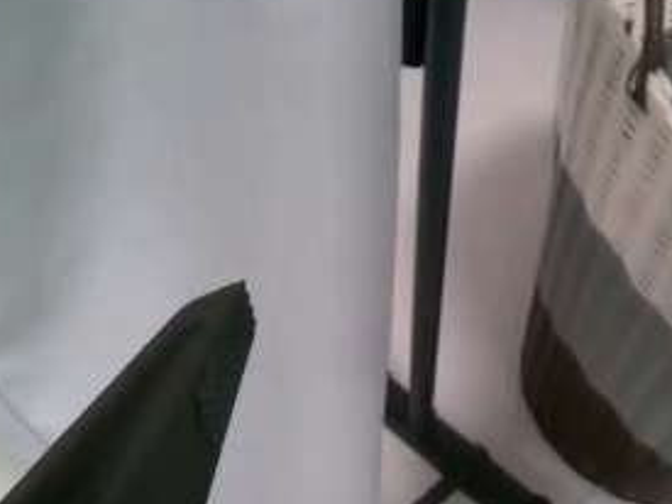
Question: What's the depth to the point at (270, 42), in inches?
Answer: 9.1 in or so.

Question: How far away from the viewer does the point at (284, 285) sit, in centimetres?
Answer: That's 28.6 cm.

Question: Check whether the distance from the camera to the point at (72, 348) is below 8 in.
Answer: nope

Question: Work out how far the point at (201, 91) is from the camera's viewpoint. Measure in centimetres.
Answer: The point at (201, 91) sits about 25.9 cm away.

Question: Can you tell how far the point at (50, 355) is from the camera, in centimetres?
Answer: I'd estimate 37.3 cm.

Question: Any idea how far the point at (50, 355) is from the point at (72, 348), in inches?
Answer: ~0.5 in

